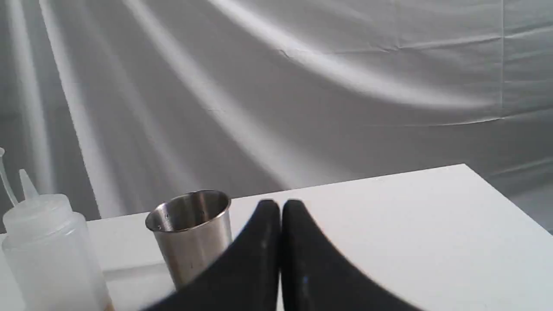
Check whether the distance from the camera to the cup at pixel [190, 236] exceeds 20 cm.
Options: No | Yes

Yes

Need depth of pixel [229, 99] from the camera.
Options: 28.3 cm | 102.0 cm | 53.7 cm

102.0 cm

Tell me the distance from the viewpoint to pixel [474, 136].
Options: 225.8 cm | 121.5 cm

121.5 cm

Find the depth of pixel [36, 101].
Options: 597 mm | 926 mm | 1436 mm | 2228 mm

926 mm

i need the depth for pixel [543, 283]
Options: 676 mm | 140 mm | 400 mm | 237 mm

400 mm

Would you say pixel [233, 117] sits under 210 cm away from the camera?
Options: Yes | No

Yes

